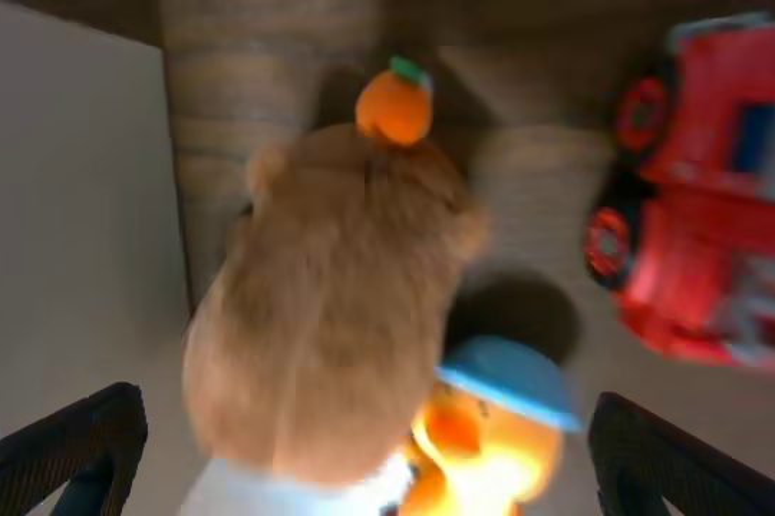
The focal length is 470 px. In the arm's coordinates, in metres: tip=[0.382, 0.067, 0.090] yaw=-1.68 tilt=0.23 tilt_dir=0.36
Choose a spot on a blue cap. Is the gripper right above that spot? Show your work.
Blue cap: pixel (510, 376)
Going straight down, the gripper lands at: (369, 376)
Gap right in the image ≈ 0.043 m
Gap up in the image ≈ -0.017 m
Image right, in the arm's axes = (cos(yaw), sin(yaw)) = (cos(-1.68), sin(-1.68)) = (-0.109, -0.994)
Image up, in the arm's axes = (-sin(yaw), cos(yaw)) = (0.994, -0.109)
Move = gap right * image right + gap up * image up = 0.043 * (-0.109, -0.994) + (-0.017) * (0.994, -0.109) = (-0.022, -0.041) m
Goal = tip + move = (0.382, 0.067) + (-0.022, -0.041) = (0.360, 0.026) m
Distance to move = sqrt((-0.022)^2 + (-0.041)^2) = 0.047 m
Lined up (within 0.02 m)? 0.047 >= 0.02, so no
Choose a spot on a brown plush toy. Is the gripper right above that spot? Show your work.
Brown plush toy: pixel (335, 300)
Going straight down, the gripper lands at: (369, 376)
Gap right in the image ≈ -0.009 m
Gap up in the image ≈ 0.018 m
Image right, in the arm's axes = (cos(yaw), sin(yaw)) = (cos(-1.68), sin(-1.68)) = (-0.109, -0.994)
Image up, in the arm's axes = (-sin(yaw), cos(yaw)) = (0.994, -0.109)
Move = gap right * image right + gap up * image up = -0.009 * (-0.109, -0.994) + 0.018 * (0.994, -0.109) = (0.019, 0.007) m
Goal = tip + move = (0.382, 0.067) + (0.019, 0.007) = (0.401, 0.074) m
Distance to move = sqrt(0.019^2 + 0.007^2) = 0.02025 m
Lined up (within 0.02 m)? 0.02025 >= 0.02, so no
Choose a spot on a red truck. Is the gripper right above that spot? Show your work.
Red truck: pixel (724, 245)
Going straight down, the gripper lands at: (369, 376)
Gap right in the image ≈ 0.090 m
Gap up in the image ≈ 0.031 m
Image right, in the arm's axes = (cos(yaw), sin(yaw)) = (cos(-1.68), sin(-1.68)) = (-0.109, -0.994)
Image up, in the arm's axes = (-sin(yaw), cos(yaw)) = (0.994, -0.109)
Move = gap right * image right + gap up * image up = 0.090 * (-0.109, -0.994) + 0.031 * (0.994, -0.109) = (0.021, -0.093) m
Goal = tip + move = (0.382, 0.067) + (0.021, -0.093) = (0.403, -0.026) m
Distance to move = sqrt(0.021^2 + (-0.093)^2) = 0.095 m
Lined up (within 0.02 m)? 0.095 >= 0.02, so no
